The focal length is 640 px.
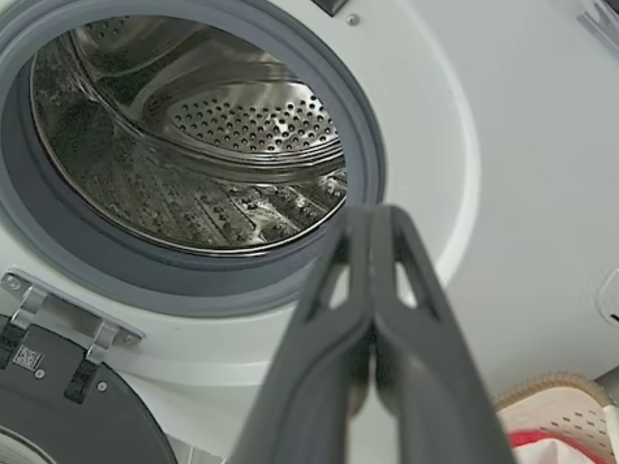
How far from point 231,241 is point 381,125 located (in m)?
0.28

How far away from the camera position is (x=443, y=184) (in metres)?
0.52

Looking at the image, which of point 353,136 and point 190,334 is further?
point 190,334

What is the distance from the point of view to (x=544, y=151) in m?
0.47

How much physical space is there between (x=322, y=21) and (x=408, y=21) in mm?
60

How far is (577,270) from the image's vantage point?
0.55 meters

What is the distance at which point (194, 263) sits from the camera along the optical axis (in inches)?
26.74

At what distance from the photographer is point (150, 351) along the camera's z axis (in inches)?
27.08

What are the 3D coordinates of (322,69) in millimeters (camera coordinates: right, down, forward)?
(9, -120, 461)

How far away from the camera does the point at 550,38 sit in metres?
0.41

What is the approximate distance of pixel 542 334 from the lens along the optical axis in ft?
1.97

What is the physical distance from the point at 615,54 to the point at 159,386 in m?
0.54

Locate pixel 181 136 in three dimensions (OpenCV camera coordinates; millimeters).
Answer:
(-191, -146, 967)

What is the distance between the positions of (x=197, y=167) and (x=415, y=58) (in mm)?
590

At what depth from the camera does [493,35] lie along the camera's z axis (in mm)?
414

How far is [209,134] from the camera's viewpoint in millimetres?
958

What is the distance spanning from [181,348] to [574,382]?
1.264 feet

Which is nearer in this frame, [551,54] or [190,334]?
[551,54]

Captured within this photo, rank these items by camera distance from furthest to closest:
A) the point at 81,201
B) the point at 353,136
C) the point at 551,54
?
the point at 81,201, the point at 353,136, the point at 551,54

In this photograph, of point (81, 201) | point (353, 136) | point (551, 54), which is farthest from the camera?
point (81, 201)

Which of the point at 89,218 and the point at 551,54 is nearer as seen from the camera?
the point at 551,54

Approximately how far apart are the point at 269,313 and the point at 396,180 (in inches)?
7.96

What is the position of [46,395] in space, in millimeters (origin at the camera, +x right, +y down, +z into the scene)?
(-235, 145, 602)
